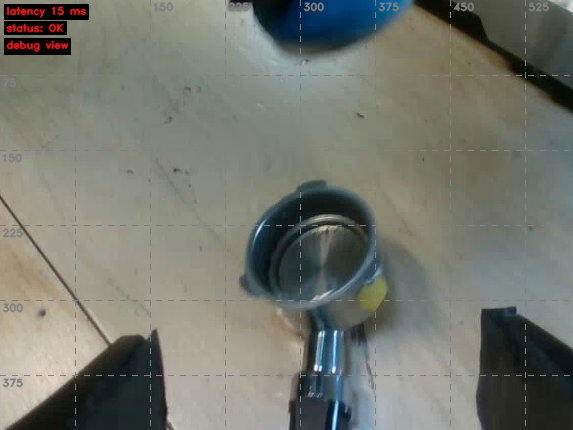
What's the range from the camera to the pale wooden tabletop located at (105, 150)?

13.9 inches.

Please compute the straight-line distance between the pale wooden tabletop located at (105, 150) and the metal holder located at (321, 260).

5.8 inches.

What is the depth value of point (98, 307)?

12.0 inches.

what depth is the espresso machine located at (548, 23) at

11.7 inches.

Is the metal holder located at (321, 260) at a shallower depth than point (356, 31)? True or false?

False.

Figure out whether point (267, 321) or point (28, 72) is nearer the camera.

Point (267, 321).

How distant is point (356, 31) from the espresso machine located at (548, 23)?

6.9 inches.

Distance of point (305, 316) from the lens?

10.0 inches.

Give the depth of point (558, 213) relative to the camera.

11.5 inches.

